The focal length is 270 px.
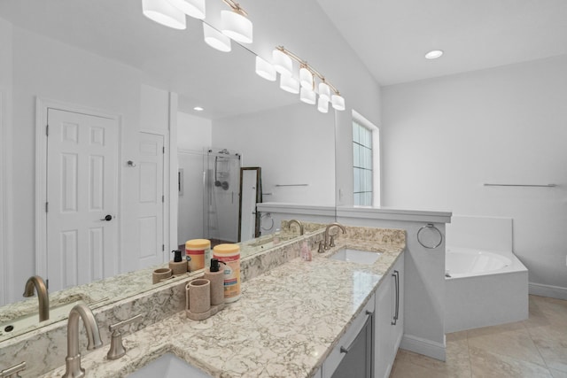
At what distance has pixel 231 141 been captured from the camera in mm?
1254

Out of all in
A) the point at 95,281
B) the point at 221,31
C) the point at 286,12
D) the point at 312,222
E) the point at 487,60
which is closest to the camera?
the point at 95,281

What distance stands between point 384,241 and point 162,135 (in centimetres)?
182

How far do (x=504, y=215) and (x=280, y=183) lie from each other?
310cm

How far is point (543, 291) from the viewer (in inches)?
120

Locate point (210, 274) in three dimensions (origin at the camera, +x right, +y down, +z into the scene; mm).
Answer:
(-270, 318, 1005)

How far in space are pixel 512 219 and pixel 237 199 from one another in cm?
345

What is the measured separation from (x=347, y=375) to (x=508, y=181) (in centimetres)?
330

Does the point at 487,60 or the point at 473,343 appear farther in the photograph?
the point at 487,60

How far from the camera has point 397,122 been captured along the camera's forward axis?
12.6ft

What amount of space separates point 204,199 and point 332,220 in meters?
1.35

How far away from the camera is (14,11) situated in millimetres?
626

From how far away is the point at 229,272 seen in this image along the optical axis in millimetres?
1070

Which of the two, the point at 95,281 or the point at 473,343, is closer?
the point at 95,281

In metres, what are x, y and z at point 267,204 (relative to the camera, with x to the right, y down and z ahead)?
(-0.09, 0.09, 1.57)

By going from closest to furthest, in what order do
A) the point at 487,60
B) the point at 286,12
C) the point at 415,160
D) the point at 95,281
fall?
1. the point at 95,281
2. the point at 286,12
3. the point at 487,60
4. the point at 415,160

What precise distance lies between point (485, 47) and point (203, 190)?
3314mm

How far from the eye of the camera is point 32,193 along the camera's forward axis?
0.66m

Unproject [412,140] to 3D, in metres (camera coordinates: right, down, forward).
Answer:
(1.78, -0.67, 3.75)

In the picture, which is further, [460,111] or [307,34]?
[460,111]

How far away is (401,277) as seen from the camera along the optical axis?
2012 mm

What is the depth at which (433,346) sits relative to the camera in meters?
2.01

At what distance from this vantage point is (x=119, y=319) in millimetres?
819
